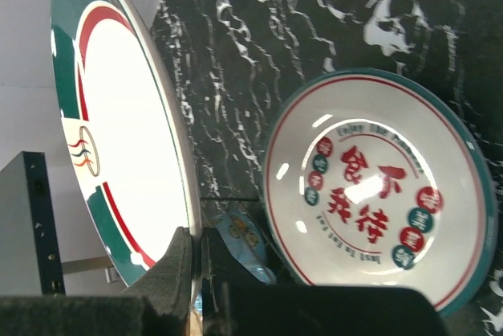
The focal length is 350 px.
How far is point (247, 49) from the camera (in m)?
0.376
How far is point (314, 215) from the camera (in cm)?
32.4
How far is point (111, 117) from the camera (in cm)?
22.3
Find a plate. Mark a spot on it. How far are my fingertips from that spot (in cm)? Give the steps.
Where the fingertips would meet: at (186, 228), depth ~ 14.9 cm
Plate: at (379, 199), depth ~ 26.4 cm
Ahead = object depth - fingertip depth = 26.4 - 14.9 = 11.5 cm
Right of the fingertips ~ 14.2 cm
Down from the fingertips ~ -0.8 cm
Distance = sqrt(ahead**2 + right**2 + down**2) = sqrt(11.5**2 + 14.2**2 + (-0.8)**2) = 18.3 cm
